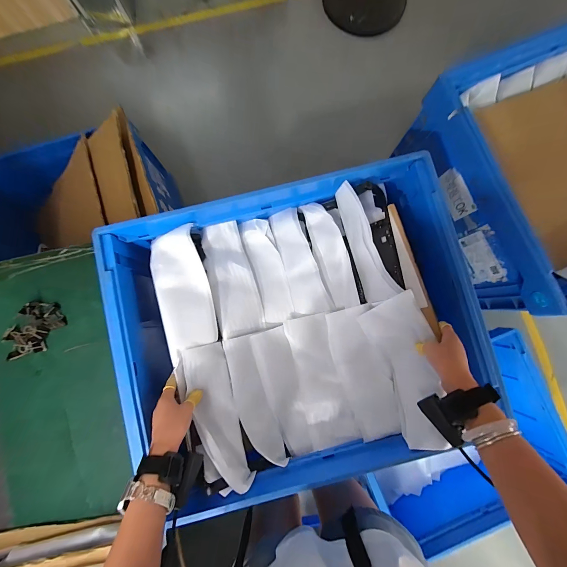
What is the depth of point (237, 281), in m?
0.555
